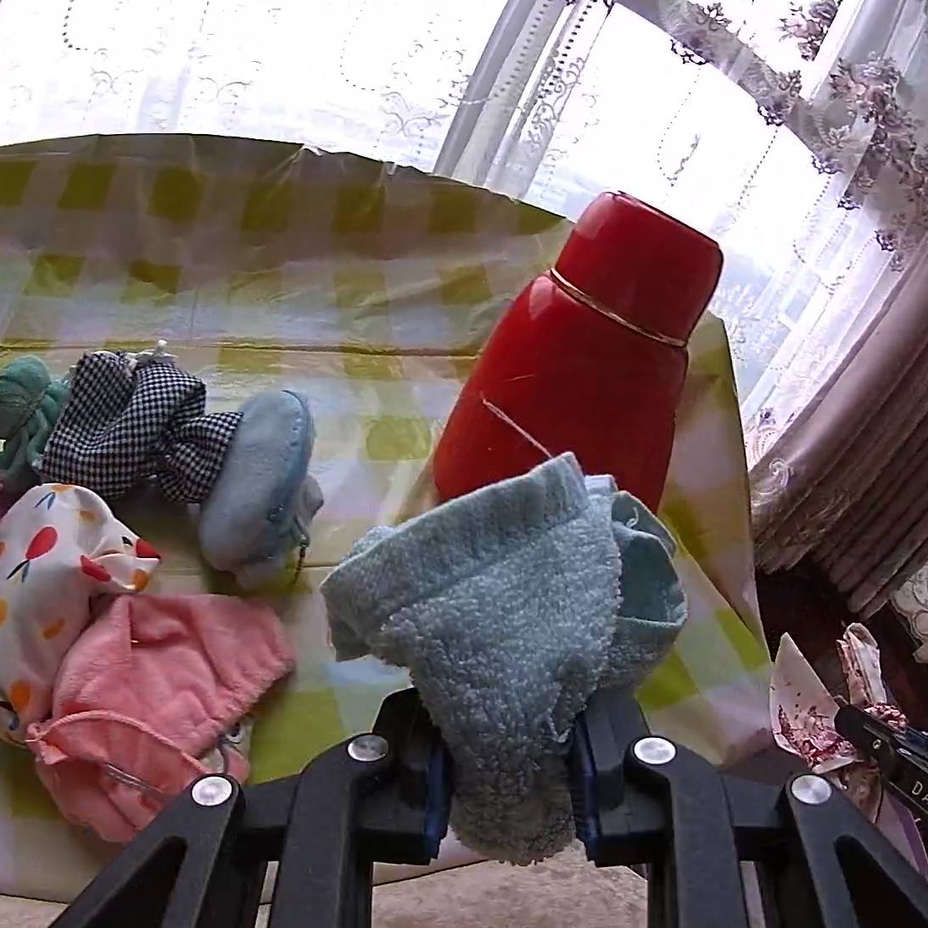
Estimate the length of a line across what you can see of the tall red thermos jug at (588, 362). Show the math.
Actual span: about 11.7 cm
Opposite edges: (490, 337), (684, 387)
Span in the image = sqrt((684 - 490)^2 + (387 - 337)^2) = 200 px
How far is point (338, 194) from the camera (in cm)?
47.8
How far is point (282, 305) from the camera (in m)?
0.456
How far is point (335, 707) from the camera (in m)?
0.227
